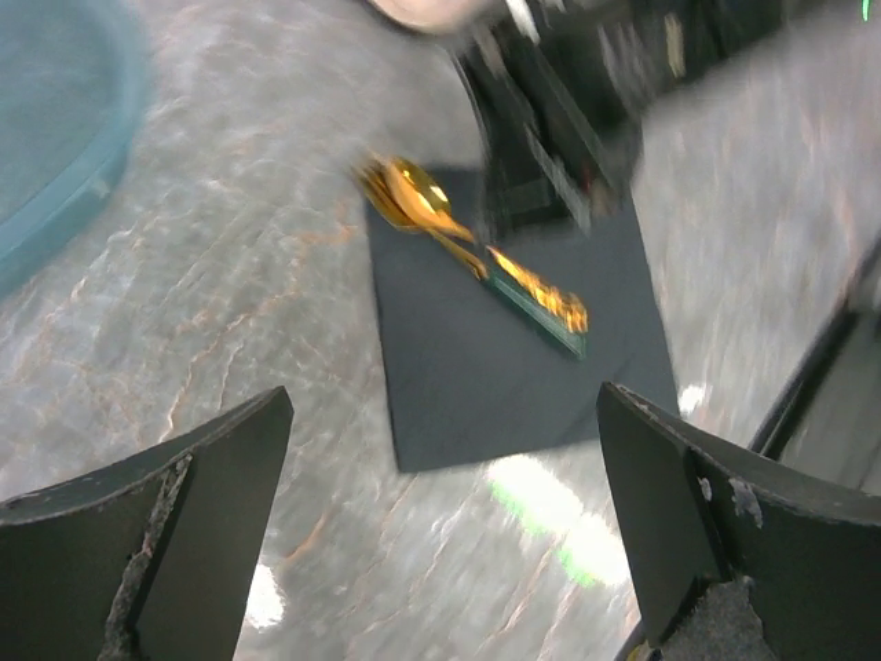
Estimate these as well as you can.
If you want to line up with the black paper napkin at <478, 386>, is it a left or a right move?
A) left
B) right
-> B
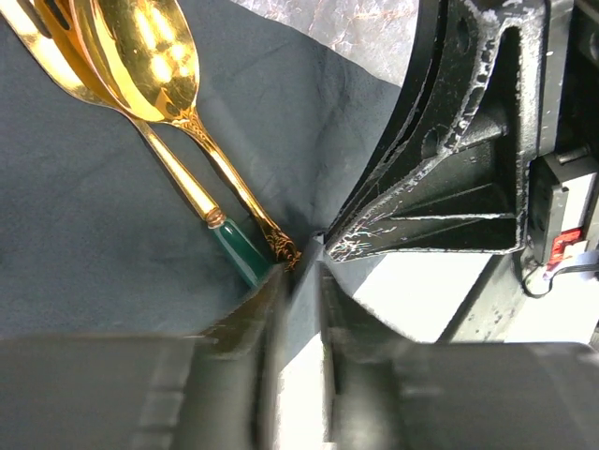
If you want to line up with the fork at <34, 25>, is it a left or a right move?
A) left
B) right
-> A
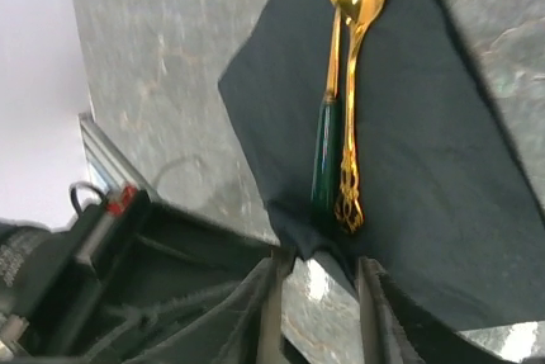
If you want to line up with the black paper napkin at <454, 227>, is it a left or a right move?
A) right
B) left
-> A
